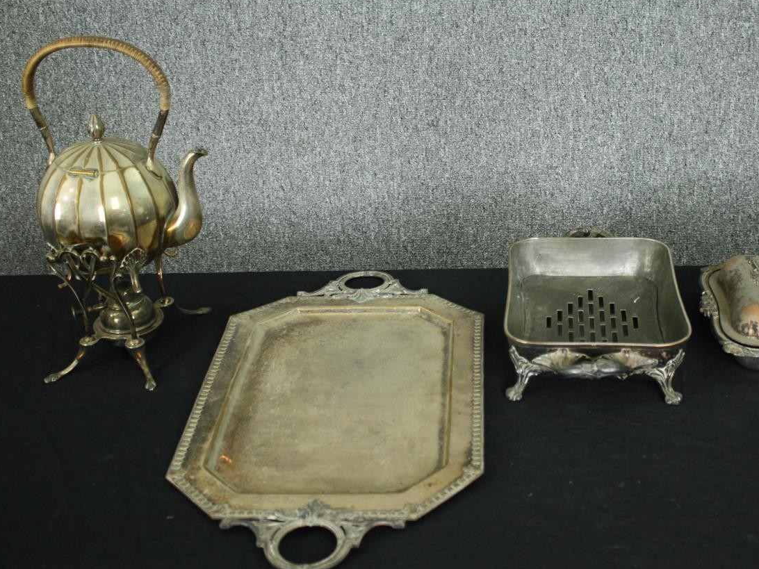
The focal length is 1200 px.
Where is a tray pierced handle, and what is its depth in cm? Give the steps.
Location: (308, 519)
Endpoints: (220, 527), (404, 525)
Size in the image = √((404 - 220)² + (527 - 525)²) = 184 px
Actual size ≈ 16.9 cm
Depth = focal length · actual size / size in the image = 1200 · 16.9 / 184 = 110.2 cm
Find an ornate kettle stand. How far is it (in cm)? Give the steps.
Location: (112, 215)
Endpoints: (96, 37), (146, 386)
Size in the image = √((146 - 96)² + (386 - 37)²) = 353 px
Actual size ≈ 36.5 cm
Depth = focal length · actual size / size in the image = 1200 · 36.5 / 353 = 124.1 cm
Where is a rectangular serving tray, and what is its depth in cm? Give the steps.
Location: (336, 415)
Endpoints: (183, 490), (479, 342)
Size in the image = √((479 - 183)² + (490 - 342)²) = 331 px
Actual size ≈ 34.2 cm
Depth = focal length · actual size / size in the image = 1200 · 34.2 / 331 = 124.0 cm
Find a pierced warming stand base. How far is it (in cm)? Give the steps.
Location: (596, 369)
Endpoints: (514, 367), (675, 371)
Size in the image = √((675 - 514)² + (371 - 367)²) = 161 px
Actual size ≈ 16.4 cm
Depth = focal length · actual size / size in the image = 1200 · 16.4 / 161 = 122.2 cm
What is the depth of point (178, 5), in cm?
150.4
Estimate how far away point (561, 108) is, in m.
1.561
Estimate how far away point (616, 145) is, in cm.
158.6
